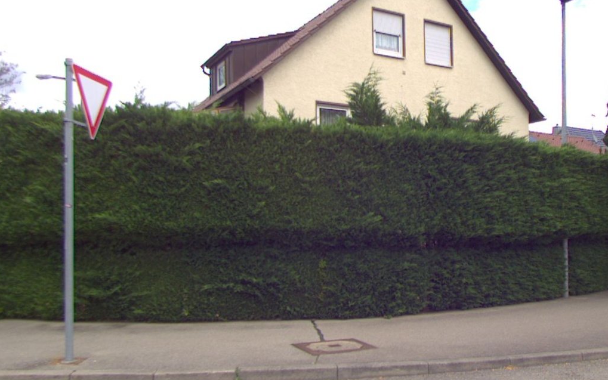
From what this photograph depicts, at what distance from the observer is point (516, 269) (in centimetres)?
1047

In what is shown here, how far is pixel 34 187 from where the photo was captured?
874cm

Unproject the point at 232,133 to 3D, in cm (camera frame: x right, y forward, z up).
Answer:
(-96, 849, 75)

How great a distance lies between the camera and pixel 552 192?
10596mm

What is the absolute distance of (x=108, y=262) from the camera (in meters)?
8.90

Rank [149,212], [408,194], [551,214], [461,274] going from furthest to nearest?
[551,214] → [461,274] → [408,194] → [149,212]

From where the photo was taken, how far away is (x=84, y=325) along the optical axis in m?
8.48

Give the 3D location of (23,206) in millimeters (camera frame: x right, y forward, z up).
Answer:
(-3843, 8802, -239)

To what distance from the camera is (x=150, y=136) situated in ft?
27.7

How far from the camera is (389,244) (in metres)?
9.33

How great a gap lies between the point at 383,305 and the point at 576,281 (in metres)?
5.10

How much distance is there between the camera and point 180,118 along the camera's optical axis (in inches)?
327

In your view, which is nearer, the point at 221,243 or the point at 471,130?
the point at 221,243

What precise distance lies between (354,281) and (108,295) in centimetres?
351

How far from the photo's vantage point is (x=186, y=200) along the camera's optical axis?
8.38m

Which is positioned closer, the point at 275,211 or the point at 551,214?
the point at 275,211

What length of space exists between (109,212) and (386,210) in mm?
3878

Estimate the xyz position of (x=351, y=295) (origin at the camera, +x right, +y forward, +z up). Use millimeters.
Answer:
(729, 8944, -1548)

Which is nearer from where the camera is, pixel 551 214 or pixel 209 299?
pixel 209 299

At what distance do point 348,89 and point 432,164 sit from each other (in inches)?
73.3

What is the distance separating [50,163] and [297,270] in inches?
145

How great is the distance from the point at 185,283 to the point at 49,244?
2082 mm

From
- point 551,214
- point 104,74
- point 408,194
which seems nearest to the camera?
point 104,74
